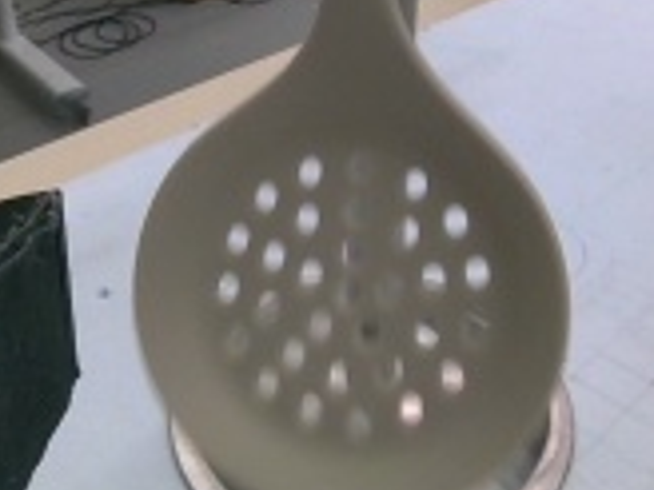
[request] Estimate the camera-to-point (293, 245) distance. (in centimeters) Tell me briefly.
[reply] Somewhere near 22.8cm.
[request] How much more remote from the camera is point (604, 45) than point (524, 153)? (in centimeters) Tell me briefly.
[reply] About 11.0cm further away.
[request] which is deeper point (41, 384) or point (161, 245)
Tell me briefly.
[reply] Point (161, 245) is the farther one.
